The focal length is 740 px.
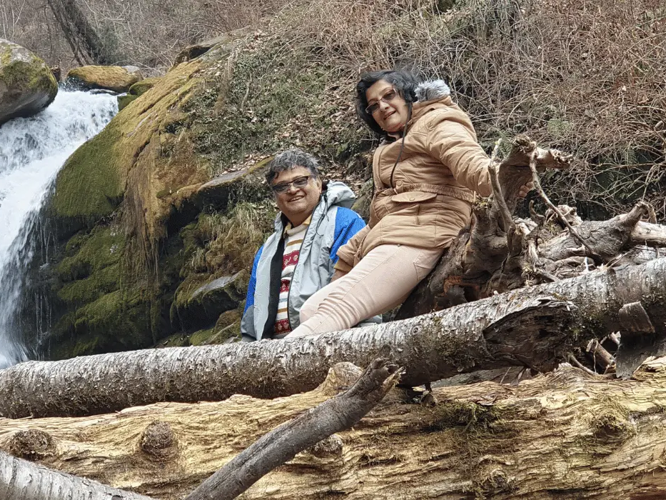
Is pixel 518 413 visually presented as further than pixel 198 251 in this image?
No

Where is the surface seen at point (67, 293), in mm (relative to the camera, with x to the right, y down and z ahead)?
(-3462, 572, 9586)

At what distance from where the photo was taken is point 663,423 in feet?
7.68

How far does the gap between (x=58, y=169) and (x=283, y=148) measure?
13.5 feet

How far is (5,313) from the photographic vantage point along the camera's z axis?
10.1m

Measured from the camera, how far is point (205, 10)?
1390 centimetres

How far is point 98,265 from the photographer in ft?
31.0

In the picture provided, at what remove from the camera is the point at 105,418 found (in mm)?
2440

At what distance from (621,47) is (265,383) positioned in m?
5.18

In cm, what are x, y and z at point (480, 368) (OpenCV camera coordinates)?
(47, 38, 238)

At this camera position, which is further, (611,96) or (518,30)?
(518,30)

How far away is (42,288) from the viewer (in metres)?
9.92

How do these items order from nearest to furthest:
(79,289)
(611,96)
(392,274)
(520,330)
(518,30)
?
1. (520,330)
2. (392,274)
3. (611,96)
4. (518,30)
5. (79,289)

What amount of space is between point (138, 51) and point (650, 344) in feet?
56.0

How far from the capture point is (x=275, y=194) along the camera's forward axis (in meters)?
4.68

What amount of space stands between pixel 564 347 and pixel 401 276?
1.47 metres

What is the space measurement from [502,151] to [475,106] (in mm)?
1273

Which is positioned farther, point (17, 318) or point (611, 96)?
point (17, 318)

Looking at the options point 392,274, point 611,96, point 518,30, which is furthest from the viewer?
point 518,30

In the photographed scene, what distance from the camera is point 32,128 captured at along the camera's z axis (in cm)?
1352

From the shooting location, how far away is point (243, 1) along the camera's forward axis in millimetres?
12268

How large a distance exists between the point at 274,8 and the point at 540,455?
34.9 ft

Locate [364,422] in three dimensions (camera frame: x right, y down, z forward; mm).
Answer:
(97, 536, 2305)
